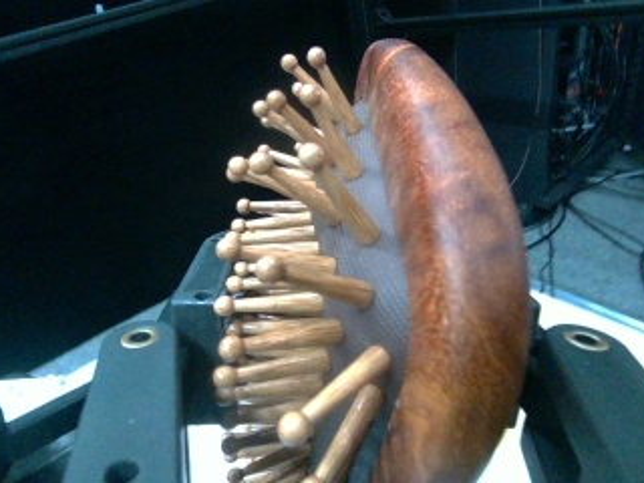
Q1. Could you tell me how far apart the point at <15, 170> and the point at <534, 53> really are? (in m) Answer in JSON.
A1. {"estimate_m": 1.43}

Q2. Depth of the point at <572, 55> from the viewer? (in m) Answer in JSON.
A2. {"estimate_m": 1.54}

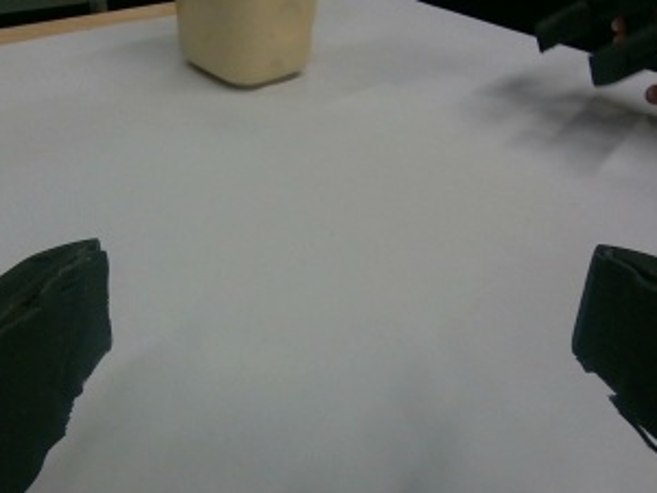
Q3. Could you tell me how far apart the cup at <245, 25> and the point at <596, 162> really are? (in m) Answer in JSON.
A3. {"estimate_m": 0.26}

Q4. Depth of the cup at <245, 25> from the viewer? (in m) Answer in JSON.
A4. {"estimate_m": 0.31}

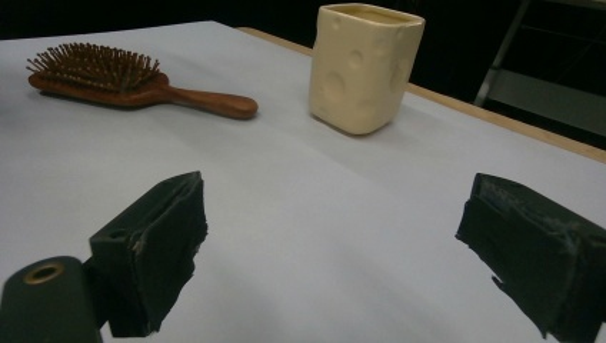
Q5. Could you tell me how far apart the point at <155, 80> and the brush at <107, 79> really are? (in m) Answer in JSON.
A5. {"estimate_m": 0.04}

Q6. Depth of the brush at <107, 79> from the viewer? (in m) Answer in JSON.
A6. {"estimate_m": 0.31}

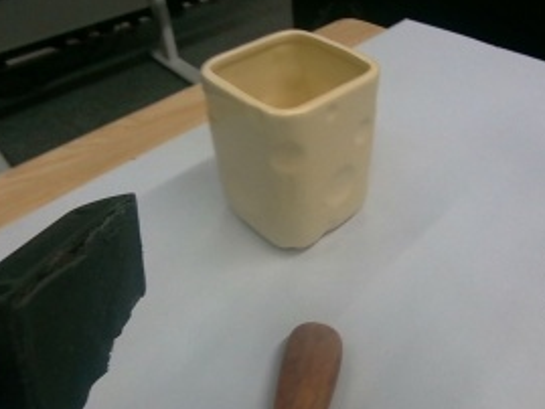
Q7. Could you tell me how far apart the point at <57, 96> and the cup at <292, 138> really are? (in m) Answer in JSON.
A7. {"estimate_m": 1.77}

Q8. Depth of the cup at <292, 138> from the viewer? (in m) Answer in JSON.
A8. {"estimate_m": 0.22}

